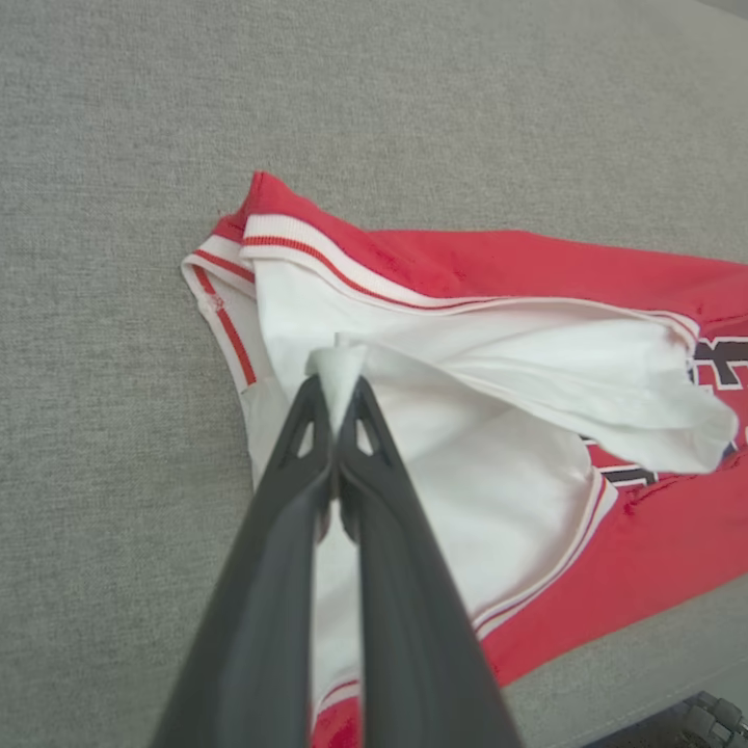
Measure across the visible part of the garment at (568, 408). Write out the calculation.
Actual size ~ 18.8 cm
Edge pixels: (547, 658), (583, 244)
Size in the image = sqrt((583 - 547)**2 + (658 - 244)**2) = 416 px
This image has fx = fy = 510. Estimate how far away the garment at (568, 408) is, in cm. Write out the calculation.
Distance from the camera = focal length * actual size / size in the image = 510 * 18.8 / 416 = 23.0 cm
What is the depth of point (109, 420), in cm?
17.1
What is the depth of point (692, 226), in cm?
29.1
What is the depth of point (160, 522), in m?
0.168
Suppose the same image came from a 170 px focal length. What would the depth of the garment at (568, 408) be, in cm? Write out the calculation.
Distance from the camera = focal length * actual size / size in the image = 170 * 18.8 / 416 = 7.7 cm
